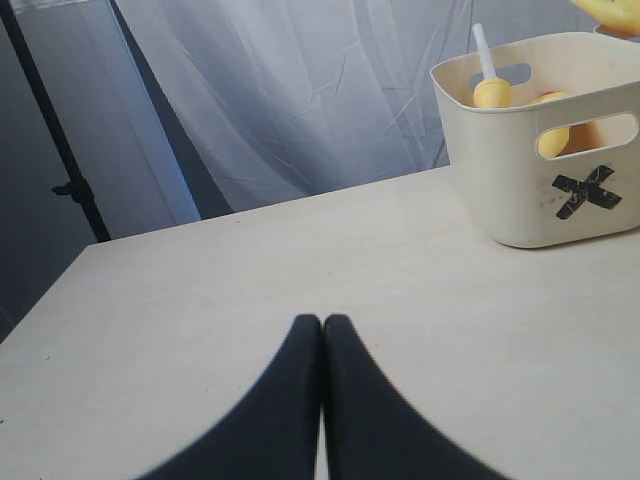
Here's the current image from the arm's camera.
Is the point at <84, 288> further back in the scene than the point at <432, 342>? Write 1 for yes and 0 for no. 1
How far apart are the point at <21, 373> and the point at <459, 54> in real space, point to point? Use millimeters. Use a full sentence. The point at <459, 54> lies at a distance from the point at <21, 373> of about 695 mm.
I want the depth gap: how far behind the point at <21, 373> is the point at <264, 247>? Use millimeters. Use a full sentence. With the point at <21, 373> set to zero depth, the point at <264, 247> sits at 106 mm.
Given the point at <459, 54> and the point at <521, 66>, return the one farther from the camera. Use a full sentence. Between the point at <521, 66> and the point at <459, 54>, the one that lies farther from the camera is the point at <459, 54>.
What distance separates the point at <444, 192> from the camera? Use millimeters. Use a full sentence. The z-distance from the camera to the point at <444, 192> is 614 mm.
